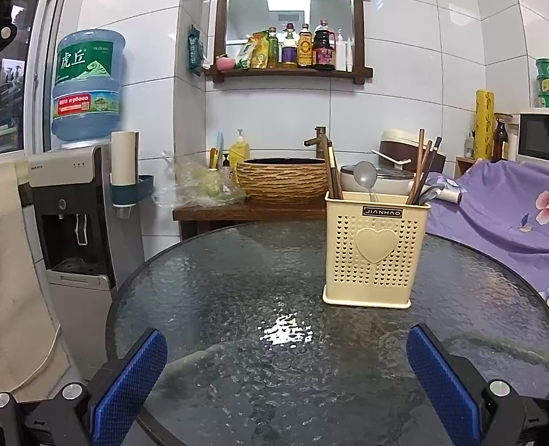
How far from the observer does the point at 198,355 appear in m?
0.316

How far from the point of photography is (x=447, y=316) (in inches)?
14.62

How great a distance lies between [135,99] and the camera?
97.1cm

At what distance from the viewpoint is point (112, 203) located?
86.8cm

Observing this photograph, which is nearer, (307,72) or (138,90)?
(138,90)

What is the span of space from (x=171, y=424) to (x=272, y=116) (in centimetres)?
134.2

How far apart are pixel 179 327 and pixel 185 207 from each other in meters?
0.724

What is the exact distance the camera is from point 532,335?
0.951 ft

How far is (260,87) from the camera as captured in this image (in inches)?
52.24

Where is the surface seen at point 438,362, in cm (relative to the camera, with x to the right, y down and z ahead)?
(5.3, 4.5, 7.9)

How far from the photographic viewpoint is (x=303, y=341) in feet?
1.126

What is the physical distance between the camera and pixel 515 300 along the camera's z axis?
0.385 m

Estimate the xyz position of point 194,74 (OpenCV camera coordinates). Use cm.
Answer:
(-34.8, -64.9, 114.8)

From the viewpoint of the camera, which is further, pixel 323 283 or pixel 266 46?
pixel 266 46

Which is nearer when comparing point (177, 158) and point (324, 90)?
point (177, 158)

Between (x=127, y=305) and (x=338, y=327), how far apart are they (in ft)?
1.040

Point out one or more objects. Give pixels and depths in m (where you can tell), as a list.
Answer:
- woven basin [282, 178]: 1.004 m
- metal spoon [365, 175]: 0.432 m
- water dispenser [80, 207]
- cream perforated utensil holder [374, 251]: 0.385 m
- round glass table [241, 377]

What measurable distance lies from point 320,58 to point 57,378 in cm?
173.8
